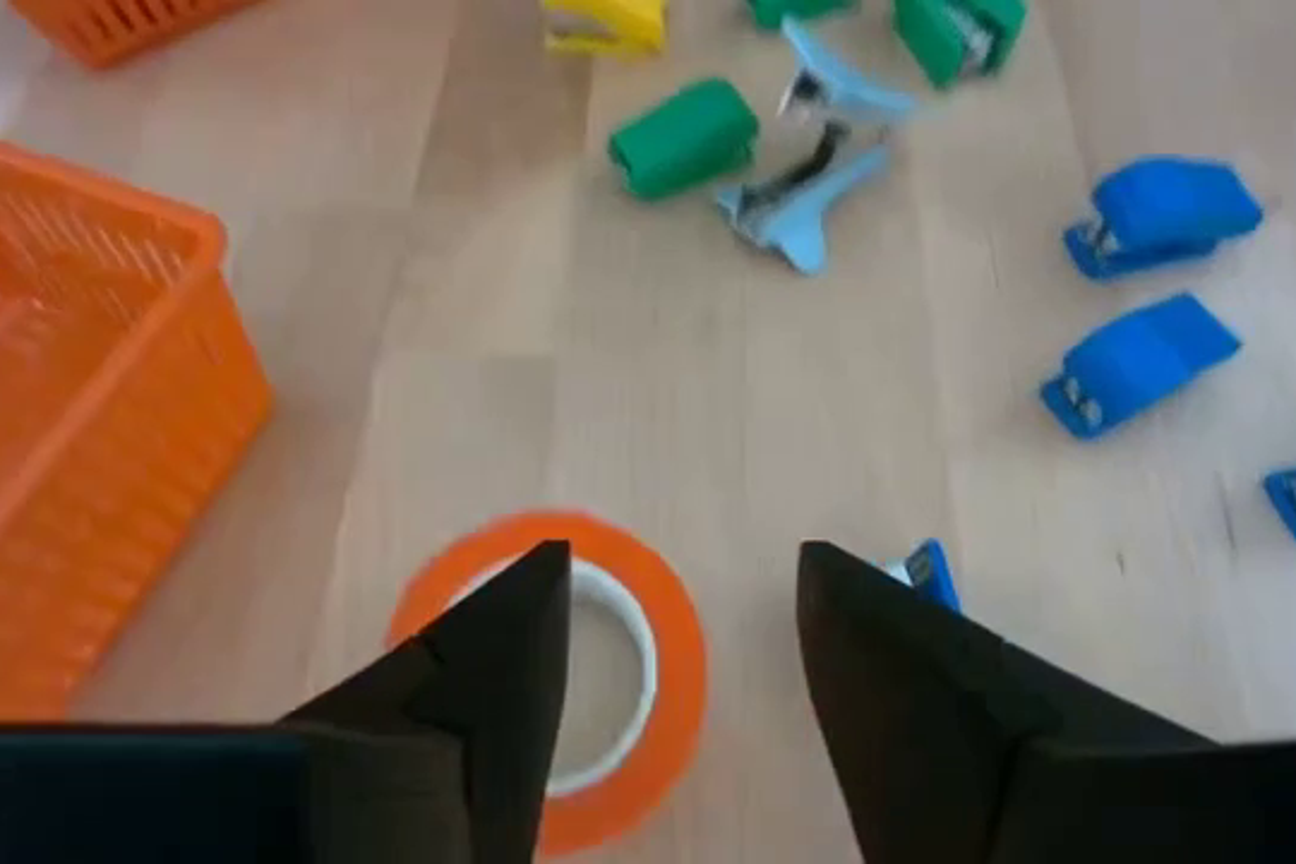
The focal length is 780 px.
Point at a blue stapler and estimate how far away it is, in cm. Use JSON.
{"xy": [1148, 351], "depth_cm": 16.3}
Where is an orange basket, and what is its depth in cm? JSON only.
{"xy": [30, 267], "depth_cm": 20.2}
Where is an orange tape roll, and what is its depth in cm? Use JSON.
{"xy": [606, 795], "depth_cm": 13.2}
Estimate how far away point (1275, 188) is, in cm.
20.5
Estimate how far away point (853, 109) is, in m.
0.178
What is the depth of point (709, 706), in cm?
15.9
